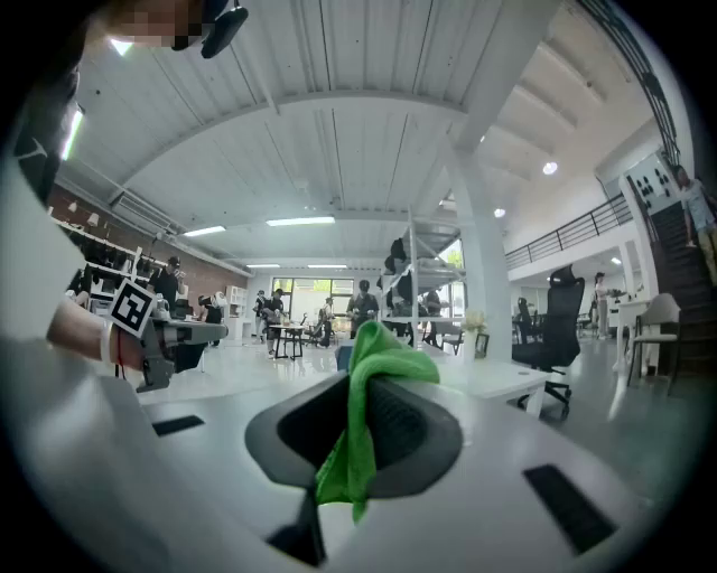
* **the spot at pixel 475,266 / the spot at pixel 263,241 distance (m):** 4.6
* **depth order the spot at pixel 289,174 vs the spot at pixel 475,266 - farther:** spot at pixel 289,174
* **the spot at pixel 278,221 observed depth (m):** 2.5
